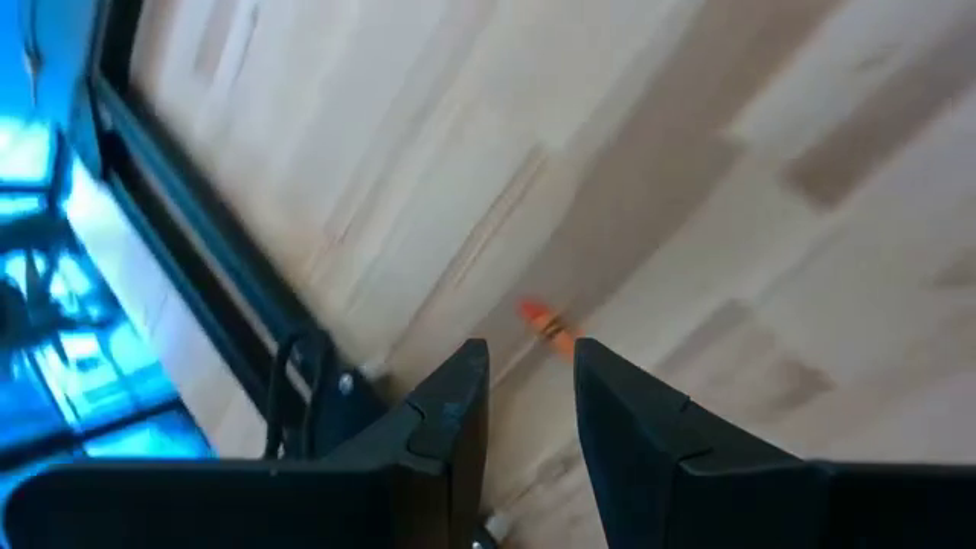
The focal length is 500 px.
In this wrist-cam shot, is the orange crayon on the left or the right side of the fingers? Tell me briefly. From what I can see, right.
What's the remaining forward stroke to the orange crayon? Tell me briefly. 10.8 cm ahead.
